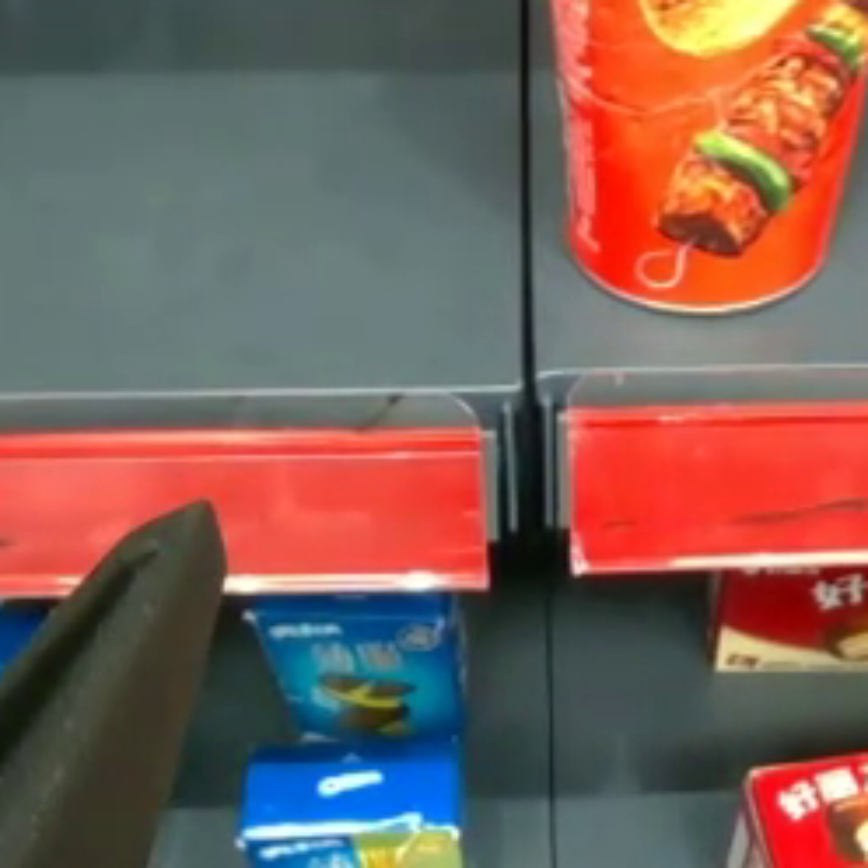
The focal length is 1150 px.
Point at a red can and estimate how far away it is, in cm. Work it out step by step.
Pixel: (719, 110)
Edges: (568, 133), (855, 133)
Size in pixels = 855 - 568 = 287 px
True size ≈ 6.7 cm
Distance from the camera = focal length · true size / size in pixels = 1150 · 6.7 / 287 = 26.8 cm
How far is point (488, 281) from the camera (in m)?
0.291
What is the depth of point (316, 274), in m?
0.291
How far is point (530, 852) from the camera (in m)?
0.629
